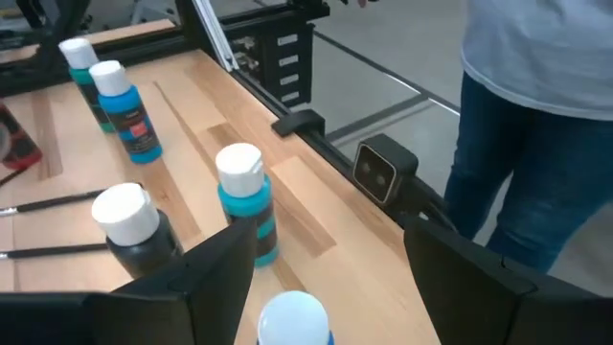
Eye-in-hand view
### The blue bottle seen at column 122, row 105 closer than 6 in to the fingertips?
no

### Please tell me if, in the camera image, the end effector must shift up or down to be aimed at the small green bottle seen at column 75, row 47.
up

### remaining end effector advance to the small green bottle seen at column 75, row 47? Round it.
roughly 9 in

### What's the spacing between the jaw tips and the white cap seen at column 124, row 212? Round it.
roughly 4 in

